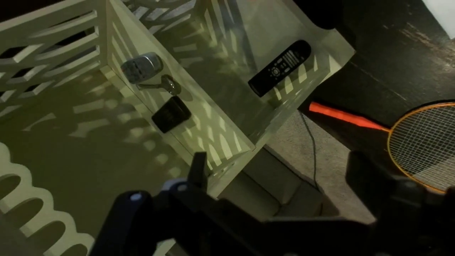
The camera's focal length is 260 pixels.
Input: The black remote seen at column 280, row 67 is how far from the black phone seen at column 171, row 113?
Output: About 31.8 centimeters.
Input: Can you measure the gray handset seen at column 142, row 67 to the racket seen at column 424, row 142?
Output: About 70.2 centimeters.
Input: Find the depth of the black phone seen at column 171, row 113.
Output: About 52.8 centimeters.
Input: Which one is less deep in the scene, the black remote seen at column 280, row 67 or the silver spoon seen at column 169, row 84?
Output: The silver spoon.
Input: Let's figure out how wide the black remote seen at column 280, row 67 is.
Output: About 5.3 centimeters.
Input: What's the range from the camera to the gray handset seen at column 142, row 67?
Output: About 47.6 centimeters.
